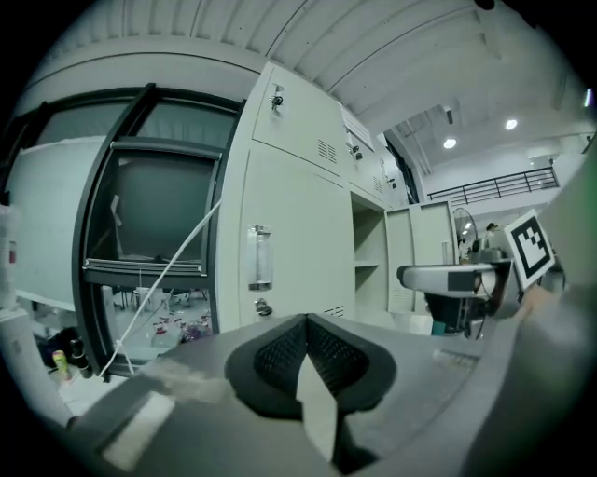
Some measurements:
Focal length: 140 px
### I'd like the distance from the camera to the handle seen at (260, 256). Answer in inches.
It's roughly 9.0 inches from the lens.

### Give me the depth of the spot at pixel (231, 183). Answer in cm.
The spot at pixel (231, 183) sits about 21.2 centimeters away.

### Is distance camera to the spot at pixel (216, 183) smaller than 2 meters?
Yes

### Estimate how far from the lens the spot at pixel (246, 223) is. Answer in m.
Roughly 0.221 meters.

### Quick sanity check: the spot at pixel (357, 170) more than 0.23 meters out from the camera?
Yes

